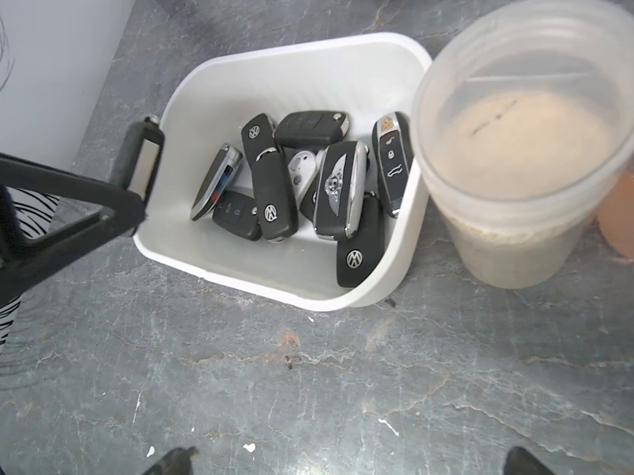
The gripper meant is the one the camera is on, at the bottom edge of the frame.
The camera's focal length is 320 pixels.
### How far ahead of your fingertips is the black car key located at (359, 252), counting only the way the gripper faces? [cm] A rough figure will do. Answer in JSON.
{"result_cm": 14}

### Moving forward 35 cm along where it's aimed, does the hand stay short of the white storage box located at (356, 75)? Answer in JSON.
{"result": false}

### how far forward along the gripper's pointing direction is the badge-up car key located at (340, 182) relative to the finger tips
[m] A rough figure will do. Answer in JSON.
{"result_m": 0.17}

